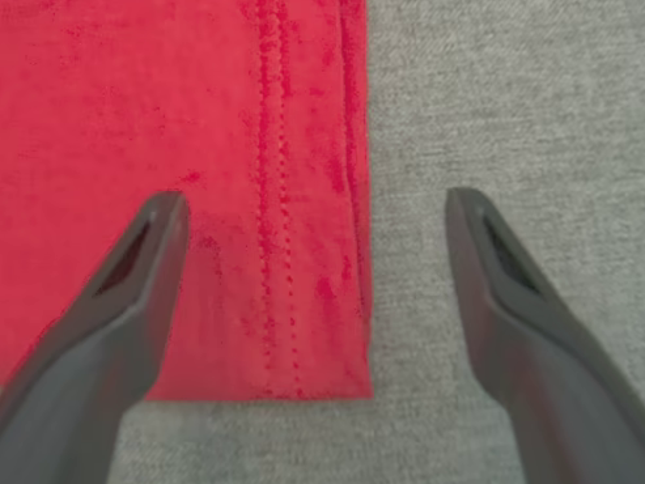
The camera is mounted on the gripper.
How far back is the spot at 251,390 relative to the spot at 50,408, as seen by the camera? 0.050 metres.
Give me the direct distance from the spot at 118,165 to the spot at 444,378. 0.073 metres.
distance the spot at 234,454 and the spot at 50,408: 0.055 metres.
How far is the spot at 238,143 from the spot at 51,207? 0.039 metres.
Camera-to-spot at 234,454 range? 0.122 metres.
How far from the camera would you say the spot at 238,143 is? 0.123 metres.
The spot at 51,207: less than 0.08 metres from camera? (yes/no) No.
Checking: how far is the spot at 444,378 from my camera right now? 0.122 metres.
